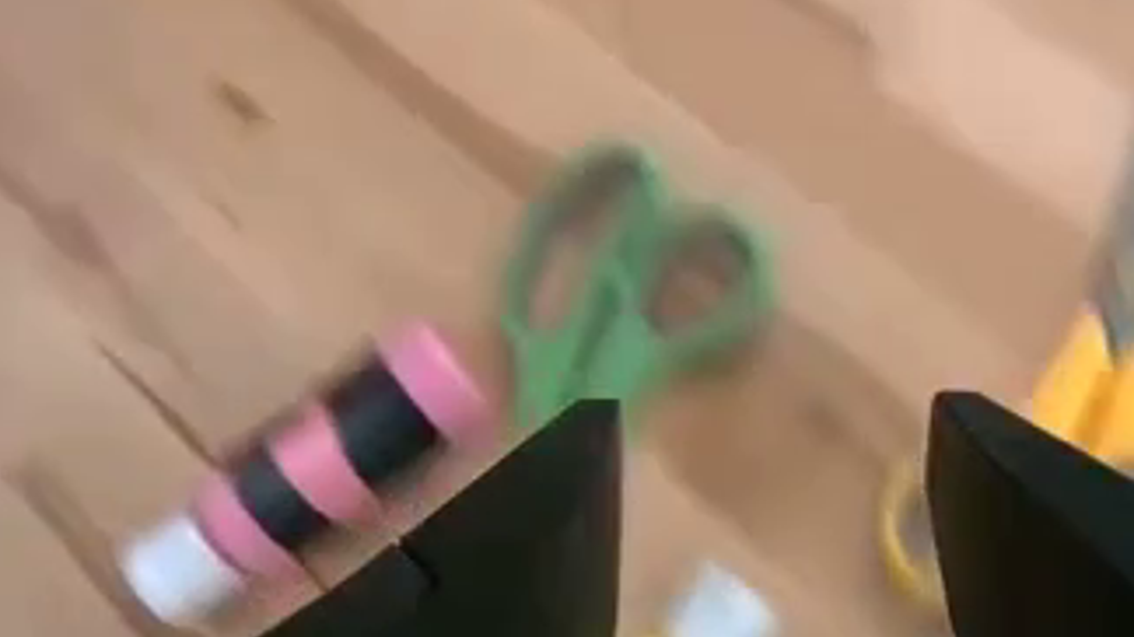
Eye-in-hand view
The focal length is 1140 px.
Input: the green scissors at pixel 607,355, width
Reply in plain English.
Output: Around 0.078 metres, I'd say.
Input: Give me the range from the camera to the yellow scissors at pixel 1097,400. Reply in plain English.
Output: It's about 0.304 metres away.
